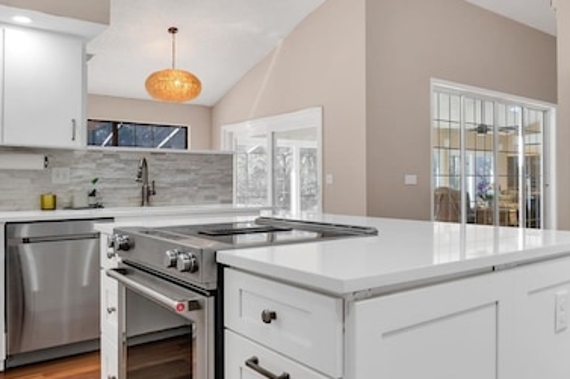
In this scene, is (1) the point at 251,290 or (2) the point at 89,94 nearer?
(1) the point at 251,290

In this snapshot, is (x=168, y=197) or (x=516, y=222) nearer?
(x=168, y=197)

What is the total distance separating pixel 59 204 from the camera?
147 inches

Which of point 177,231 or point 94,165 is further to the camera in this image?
point 94,165

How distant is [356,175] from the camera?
4.68 m

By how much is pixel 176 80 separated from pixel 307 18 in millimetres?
1652

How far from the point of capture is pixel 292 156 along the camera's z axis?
6.06 metres

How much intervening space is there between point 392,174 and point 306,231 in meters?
3.09

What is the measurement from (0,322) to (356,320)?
2709mm

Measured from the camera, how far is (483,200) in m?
5.63

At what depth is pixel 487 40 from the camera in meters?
5.57

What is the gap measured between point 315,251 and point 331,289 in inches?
14.0

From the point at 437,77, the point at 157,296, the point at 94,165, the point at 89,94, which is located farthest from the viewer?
the point at 89,94

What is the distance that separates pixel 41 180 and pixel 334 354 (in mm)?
3311

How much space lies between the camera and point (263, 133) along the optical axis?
21.3ft

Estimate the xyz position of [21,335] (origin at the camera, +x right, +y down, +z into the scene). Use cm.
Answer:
(-160, 89, 298)

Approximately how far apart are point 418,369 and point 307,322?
0.96 ft

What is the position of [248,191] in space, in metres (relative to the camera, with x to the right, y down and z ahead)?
(-0.52, 0.02, 6.91)

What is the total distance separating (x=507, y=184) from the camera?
5.85 m

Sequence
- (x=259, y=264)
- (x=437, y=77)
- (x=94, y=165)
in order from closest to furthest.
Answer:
1. (x=259, y=264)
2. (x=94, y=165)
3. (x=437, y=77)

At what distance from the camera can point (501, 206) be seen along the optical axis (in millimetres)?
5755

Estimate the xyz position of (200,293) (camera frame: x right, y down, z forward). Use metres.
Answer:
(-0.24, 0.29, 1.36)

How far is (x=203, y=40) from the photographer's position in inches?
231
